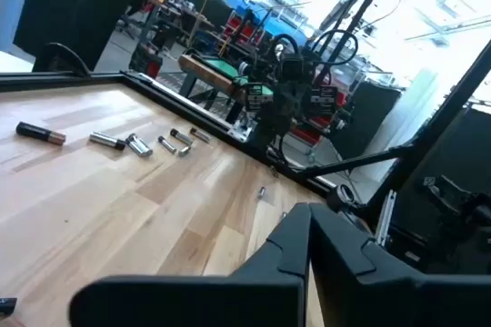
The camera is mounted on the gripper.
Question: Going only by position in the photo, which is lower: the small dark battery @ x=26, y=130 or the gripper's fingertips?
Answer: the gripper's fingertips

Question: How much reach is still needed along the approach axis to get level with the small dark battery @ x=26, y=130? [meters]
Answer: 0.258

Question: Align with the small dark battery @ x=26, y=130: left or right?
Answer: left

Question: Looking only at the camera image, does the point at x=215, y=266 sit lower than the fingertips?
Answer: yes

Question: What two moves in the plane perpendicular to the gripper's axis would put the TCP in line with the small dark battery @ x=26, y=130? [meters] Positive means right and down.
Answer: (-0.332, 0.026)

